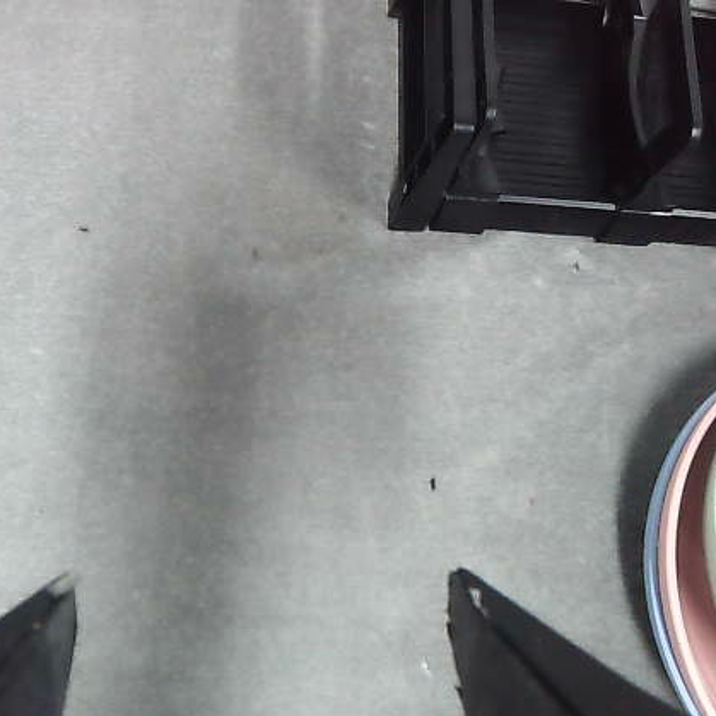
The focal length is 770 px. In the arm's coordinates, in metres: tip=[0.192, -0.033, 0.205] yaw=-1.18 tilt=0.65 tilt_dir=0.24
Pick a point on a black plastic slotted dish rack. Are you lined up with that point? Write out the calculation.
Black plastic slotted dish rack: pixel (610, 120)
Spot straight below the gripper: (213, 621)
Error right in the image: about 0.181 m
Error up in the image: about 0.224 m
Image right, in the arm's axes = (cos(yaw), sin(yaw)) = (cos(-1.18), sin(-1.18)) = (0.381, -0.925)
Image up, in the arm's axes = (-sin(yaw), cos(yaw)) = (0.925, 0.381)
Move = error right * image right + error up * image up = 0.181 * (0.381, -0.925) + 0.224 * (0.925, 0.381) = (0.276, -0.082) m
Goal = tip + move = (0.192, -0.033) + (0.276, -0.082) = (0.468, -0.115) m
Length of the move = sqrt(0.276^2 + (-0.082)^2) = 0.288 m
Lined up (within 0.02 m)? 0.288 >= 0.02, so no
